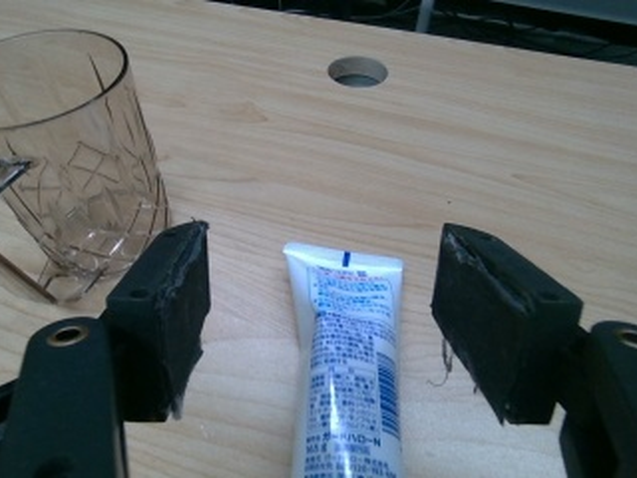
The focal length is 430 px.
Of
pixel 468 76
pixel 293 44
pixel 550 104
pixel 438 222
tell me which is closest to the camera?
pixel 438 222

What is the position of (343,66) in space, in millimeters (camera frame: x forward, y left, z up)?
(380, -21, 150)

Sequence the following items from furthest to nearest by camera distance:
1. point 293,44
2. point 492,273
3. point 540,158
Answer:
point 293,44 > point 540,158 > point 492,273

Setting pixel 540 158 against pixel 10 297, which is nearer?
pixel 10 297

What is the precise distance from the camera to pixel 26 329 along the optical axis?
0.204m

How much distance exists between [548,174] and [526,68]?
0.439 feet

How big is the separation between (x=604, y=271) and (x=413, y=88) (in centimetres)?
19.1

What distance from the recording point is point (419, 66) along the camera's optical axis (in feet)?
1.212

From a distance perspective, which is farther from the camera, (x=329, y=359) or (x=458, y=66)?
(x=458, y=66)

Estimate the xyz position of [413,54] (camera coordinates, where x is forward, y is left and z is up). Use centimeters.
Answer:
(38.2, -8.2, 16.0)

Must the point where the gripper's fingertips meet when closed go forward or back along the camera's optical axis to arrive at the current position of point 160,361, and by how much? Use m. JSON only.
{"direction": "back", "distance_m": 0.042}

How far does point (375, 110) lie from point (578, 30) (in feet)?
6.275

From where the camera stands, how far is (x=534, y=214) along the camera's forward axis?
0.868 ft

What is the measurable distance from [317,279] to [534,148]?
19.6cm

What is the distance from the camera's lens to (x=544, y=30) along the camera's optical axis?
1838mm

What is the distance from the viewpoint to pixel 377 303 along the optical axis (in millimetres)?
196

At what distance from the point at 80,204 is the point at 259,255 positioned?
0.307ft

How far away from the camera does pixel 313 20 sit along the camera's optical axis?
1.384ft

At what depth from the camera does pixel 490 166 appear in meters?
0.290

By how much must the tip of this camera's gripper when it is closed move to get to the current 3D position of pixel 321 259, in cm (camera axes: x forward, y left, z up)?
(10.3, 0.0, -0.4)

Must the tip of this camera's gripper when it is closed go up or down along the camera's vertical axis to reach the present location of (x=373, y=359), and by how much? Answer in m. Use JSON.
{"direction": "down", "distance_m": 0.040}

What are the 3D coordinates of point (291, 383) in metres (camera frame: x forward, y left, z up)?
(0.194, 0.012, -0.065)

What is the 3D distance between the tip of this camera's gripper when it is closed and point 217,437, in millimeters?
109

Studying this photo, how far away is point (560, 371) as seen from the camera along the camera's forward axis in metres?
0.073

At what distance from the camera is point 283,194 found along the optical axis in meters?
0.269

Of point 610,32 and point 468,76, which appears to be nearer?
point 468,76

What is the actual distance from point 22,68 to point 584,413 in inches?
9.63
